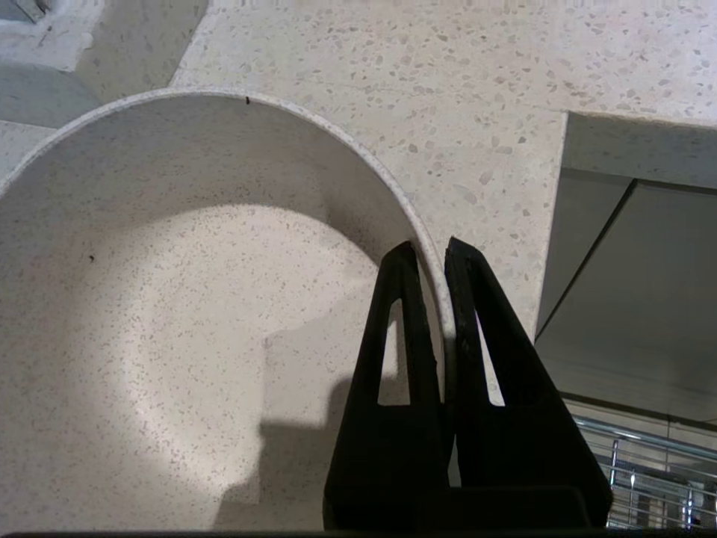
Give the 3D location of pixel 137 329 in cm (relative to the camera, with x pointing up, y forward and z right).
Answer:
(-2.2, 17.9, -7.9)

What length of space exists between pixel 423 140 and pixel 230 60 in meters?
0.11

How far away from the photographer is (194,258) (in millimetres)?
184

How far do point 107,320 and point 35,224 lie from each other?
4.0cm

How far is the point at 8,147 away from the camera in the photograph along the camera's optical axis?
0.827 feet

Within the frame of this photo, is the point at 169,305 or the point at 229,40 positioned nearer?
the point at 169,305

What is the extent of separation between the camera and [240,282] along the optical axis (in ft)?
0.59

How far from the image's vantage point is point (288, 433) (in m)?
0.16

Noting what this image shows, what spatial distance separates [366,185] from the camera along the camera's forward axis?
13.6cm

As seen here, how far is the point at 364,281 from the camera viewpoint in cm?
16.9

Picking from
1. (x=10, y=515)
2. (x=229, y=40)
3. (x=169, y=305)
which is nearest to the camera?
(x=10, y=515)

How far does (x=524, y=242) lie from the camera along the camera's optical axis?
18.3cm

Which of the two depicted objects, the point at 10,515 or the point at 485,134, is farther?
the point at 485,134

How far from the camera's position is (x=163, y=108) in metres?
0.14

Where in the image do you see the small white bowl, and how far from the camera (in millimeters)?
[137, 336], 178 millimeters

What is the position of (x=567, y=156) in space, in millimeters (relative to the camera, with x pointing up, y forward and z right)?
(54, 228, 100)

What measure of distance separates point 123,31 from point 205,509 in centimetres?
20.1

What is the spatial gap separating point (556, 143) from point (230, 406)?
0.16 metres
